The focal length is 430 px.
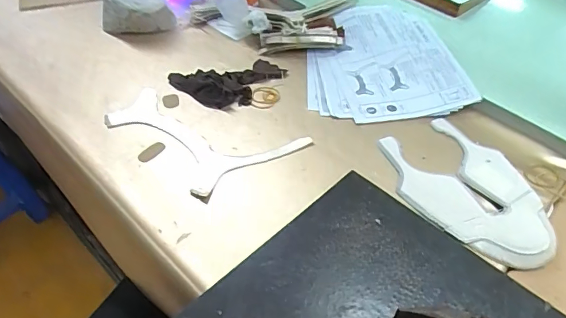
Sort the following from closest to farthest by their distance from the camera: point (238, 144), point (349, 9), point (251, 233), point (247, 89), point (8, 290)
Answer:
point (251, 233)
point (238, 144)
point (247, 89)
point (349, 9)
point (8, 290)

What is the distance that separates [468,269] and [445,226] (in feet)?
0.221

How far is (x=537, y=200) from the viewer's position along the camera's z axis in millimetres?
572

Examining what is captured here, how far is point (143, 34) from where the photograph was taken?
0.766 m

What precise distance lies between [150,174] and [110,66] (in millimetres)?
270

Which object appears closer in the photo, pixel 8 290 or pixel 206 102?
pixel 206 102

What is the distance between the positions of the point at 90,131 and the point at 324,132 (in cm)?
34.5

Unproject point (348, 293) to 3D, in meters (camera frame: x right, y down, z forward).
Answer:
(0.069, 0.143, 0.458)

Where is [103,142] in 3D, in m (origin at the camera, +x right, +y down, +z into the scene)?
(-0.256, -0.024, 0.620)

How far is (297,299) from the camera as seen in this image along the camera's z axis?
1.490 ft

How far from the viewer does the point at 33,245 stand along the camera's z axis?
1.239 m

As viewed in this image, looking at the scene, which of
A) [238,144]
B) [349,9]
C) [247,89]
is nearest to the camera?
[238,144]

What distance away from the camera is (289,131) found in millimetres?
640

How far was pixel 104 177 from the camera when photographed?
0.581m

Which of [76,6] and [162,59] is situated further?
[76,6]

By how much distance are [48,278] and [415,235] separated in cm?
110.0

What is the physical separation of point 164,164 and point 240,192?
0.117 metres

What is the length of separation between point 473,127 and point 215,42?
465 millimetres

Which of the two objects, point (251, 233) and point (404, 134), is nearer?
point (251, 233)

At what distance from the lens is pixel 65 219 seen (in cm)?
125.3

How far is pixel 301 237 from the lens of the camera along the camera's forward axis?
50.5cm

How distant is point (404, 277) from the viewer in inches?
18.74

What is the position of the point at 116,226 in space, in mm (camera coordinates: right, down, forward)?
(-224, 91, 579)
